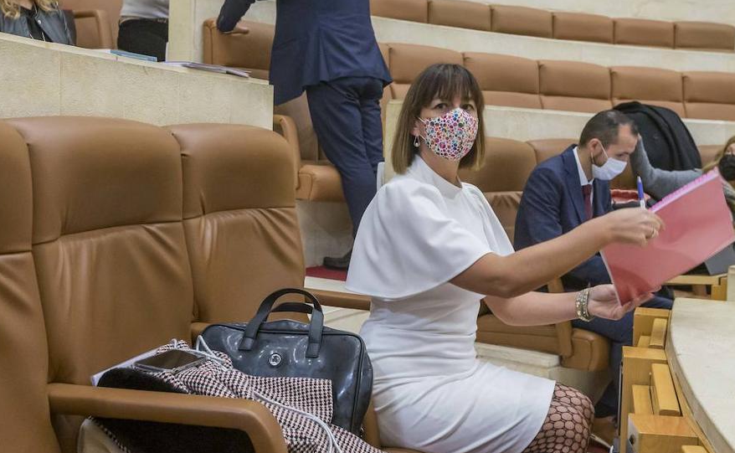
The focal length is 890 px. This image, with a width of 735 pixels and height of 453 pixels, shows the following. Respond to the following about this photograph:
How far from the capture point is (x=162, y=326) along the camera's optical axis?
154 cm

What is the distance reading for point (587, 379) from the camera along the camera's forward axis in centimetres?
275

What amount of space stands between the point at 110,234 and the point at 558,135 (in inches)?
112

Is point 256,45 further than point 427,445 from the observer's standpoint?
Yes

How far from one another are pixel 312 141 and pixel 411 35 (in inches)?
56.8

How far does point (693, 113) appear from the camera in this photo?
5.59 m

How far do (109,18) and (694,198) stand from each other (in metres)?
3.24

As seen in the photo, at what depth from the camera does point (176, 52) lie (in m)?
3.33

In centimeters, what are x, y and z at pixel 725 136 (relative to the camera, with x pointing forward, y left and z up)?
(440, -178, 45)

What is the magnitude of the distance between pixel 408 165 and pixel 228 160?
0.37 metres

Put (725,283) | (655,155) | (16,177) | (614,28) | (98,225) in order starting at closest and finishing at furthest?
(16,177)
(98,225)
(725,283)
(655,155)
(614,28)

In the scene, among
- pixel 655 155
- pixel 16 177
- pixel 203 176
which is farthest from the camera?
pixel 655 155

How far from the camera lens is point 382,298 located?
1.60 meters

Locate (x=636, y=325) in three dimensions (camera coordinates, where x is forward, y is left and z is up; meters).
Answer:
(1.81, -0.55, -0.20)

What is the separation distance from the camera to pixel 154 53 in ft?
11.5

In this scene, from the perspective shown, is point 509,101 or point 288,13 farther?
point 509,101

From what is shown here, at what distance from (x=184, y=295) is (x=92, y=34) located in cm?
217

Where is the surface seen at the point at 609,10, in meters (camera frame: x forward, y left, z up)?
(7.56, -2.07, 1.85)

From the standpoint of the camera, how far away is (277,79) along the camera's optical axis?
10.2ft

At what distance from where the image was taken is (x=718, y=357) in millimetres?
1374

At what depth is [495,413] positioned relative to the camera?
5.03ft

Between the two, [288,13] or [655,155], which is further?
[655,155]

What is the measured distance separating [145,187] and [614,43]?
601cm
